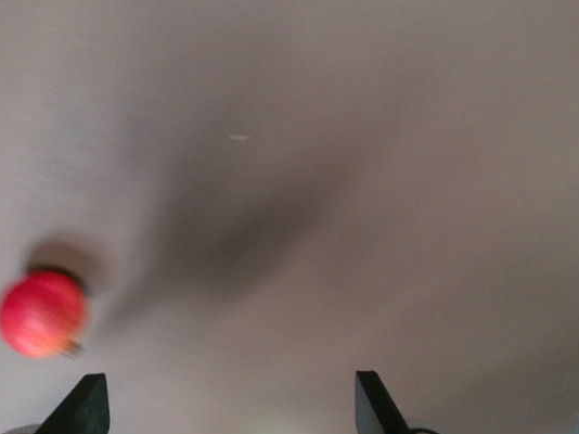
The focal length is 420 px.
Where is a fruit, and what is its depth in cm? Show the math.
Position in the image: (40, 313)
Opposite edges: (40, 268), (40, 357)
Size in the image = 357 - 268 = 89 px
Physical size: about 8.2 cm
Distance from the camera = focal length * physical size / size in the image = 420 * 8.2 / 89 = 38.7 cm
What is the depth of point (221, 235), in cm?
39.3
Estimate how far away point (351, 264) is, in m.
0.426
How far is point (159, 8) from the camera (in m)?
0.271
